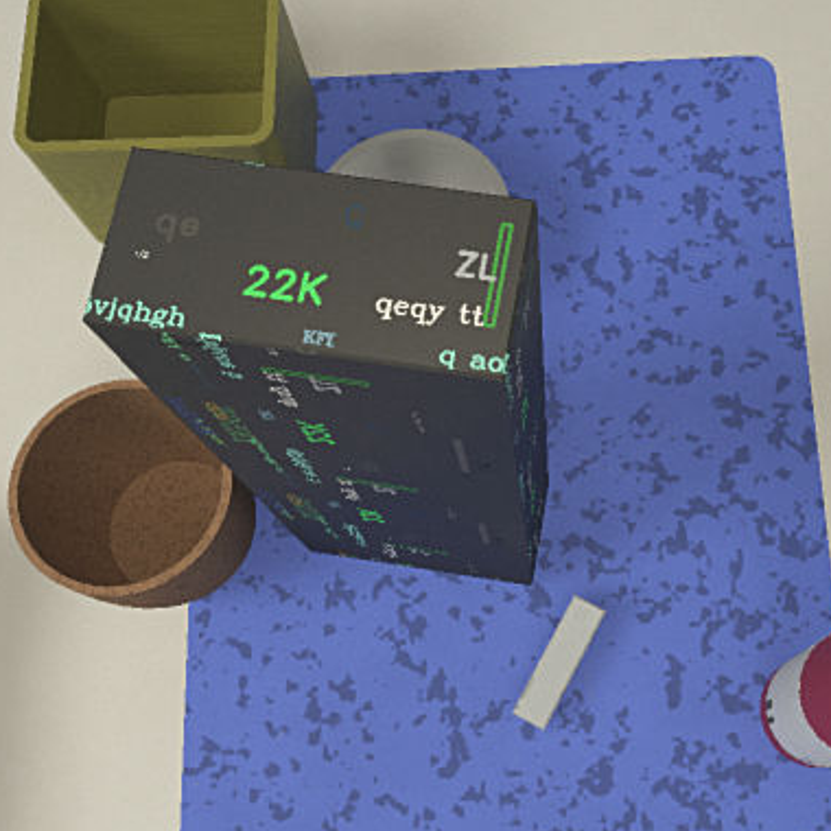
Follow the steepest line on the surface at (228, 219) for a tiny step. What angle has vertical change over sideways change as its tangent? roughly 0°
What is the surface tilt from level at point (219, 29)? roughly 90°
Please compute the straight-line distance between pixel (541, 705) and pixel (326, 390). roughly 20.5 cm
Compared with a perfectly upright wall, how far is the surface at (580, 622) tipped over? roughly 89°
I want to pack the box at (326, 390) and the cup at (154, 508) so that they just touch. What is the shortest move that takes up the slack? roughly 1.5 cm
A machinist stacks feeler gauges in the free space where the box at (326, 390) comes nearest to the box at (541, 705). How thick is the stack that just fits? roughly 1.7 cm
